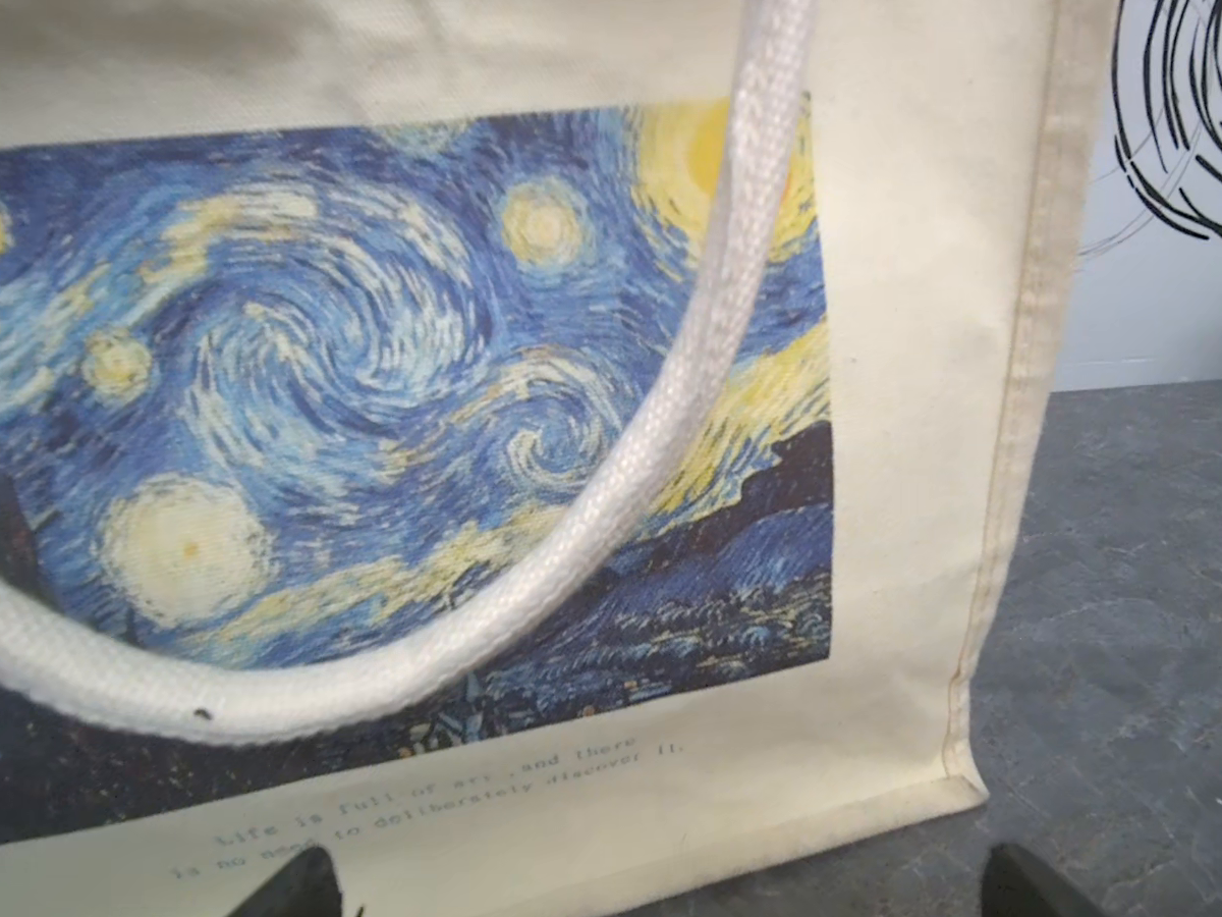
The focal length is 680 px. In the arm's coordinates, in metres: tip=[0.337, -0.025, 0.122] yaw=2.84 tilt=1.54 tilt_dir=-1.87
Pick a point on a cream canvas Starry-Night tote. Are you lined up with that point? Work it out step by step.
Cream canvas Starry-Night tote: pixel (376, 293)
Going straight down, the gripper lands: below the image
Error right in the image: about -0.058 m
Error up in the image: about 0.087 m
Image right, in the arm's axes = (cos(yaw), sin(yaw)) = (cos(2.84), sin(2.84)) = (-0.955, 0.297)
Image up, in the arm's axes = (-sin(yaw), cos(yaw)) = (-0.297, -0.955)
Move = error right * image right + error up * image up = -0.058 * (-0.955, 0.297) + 0.087 * (-0.297, -0.955) = (0.030, -0.100) m
New position = tip + move = (0.337, -0.025) + (0.030, -0.100) = (0.367, -0.125) m
Length of the move = sqrt(0.030^2 + (-0.100)^2) = 0.104 m
Lined up (within 0.02 m)? 0.104 >= 0.02, so no
